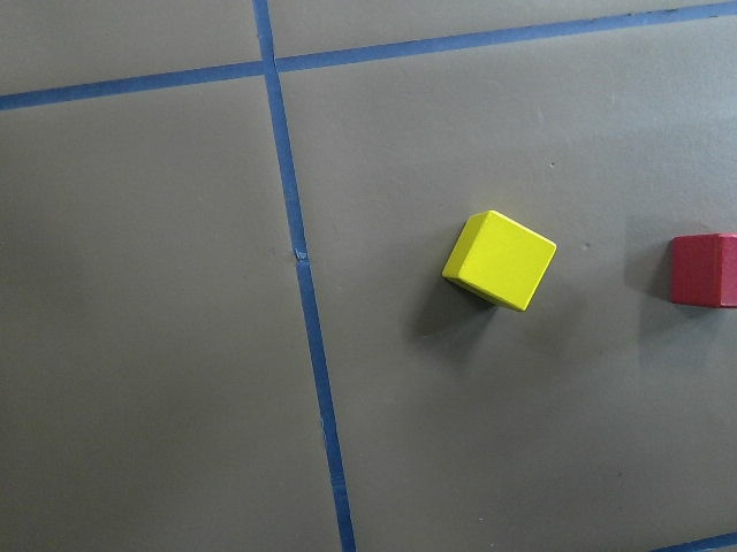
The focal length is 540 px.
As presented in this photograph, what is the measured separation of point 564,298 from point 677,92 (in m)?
0.174

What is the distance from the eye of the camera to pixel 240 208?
1.214ft

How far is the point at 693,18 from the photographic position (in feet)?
1.289

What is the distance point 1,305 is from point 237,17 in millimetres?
252

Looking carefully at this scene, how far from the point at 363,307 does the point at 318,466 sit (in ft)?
0.382

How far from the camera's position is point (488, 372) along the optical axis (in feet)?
1.267

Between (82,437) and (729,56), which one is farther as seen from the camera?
(729,56)

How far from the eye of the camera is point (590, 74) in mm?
388

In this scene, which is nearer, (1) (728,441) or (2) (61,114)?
(2) (61,114)

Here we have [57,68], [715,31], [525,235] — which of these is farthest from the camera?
[715,31]

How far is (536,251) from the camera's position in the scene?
33.6cm

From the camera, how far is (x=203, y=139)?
0.367 m

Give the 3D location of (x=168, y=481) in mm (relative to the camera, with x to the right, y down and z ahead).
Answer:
(-138, 140, 370)

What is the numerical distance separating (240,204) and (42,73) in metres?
0.157

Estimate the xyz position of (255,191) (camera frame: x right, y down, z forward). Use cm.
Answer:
(-7.9, -6.1, 37.1)

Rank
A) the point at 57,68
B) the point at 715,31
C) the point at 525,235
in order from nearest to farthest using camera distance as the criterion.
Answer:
1. the point at 525,235
2. the point at 57,68
3. the point at 715,31

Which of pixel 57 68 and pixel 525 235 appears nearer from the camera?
pixel 525 235

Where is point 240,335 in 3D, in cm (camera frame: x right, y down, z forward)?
(-8.9, 3.9, 37.2)

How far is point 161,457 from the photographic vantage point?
0.369m

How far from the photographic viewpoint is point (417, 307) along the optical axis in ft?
1.250

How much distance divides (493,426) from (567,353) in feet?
0.247

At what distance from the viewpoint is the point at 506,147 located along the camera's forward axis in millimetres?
384

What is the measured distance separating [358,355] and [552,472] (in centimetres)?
16.6
